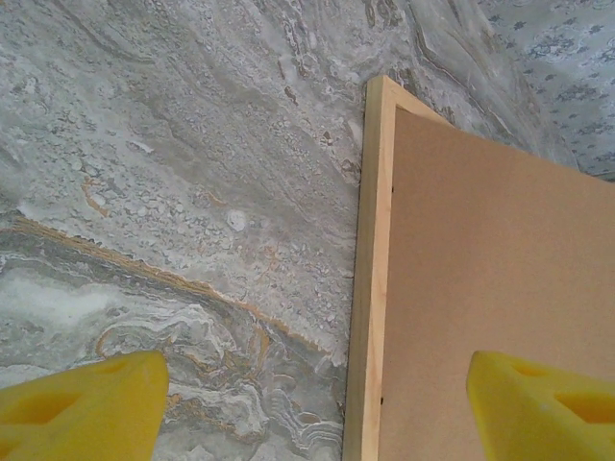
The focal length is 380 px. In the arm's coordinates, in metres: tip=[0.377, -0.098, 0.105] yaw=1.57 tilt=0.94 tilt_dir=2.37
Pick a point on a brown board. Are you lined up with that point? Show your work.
Brown board: pixel (498, 263)
Going straight down, the gripper lands at: (171, 341)
Offset right in the image ~ 0.224 m
Offset up in the image ~ 0.042 m
Image right, in the arm's axes = (cos(yaw), sin(yaw)) = (cos(1.57), sin(1.57)) = (0.001, 1.000)
Image up, in the arm's axes = (-sin(yaw), cos(yaw)) = (-1.000, 0.001)
Move = offset right * image right + offset up * image up = 0.224 * (0.001, 1.000) + 0.042 * (-1.000, 0.001) = (-0.042, 0.224) m
Goal = tip + move = (0.377, -0.098) + (-0.042, 0.224) = (0.335, 0.126) m
Distance to move = sqrt((-0.042)**2 + 0.224**2) = 0.228 m
Lined up (within 0.02 m)? 0.228 >= 0.02, so no
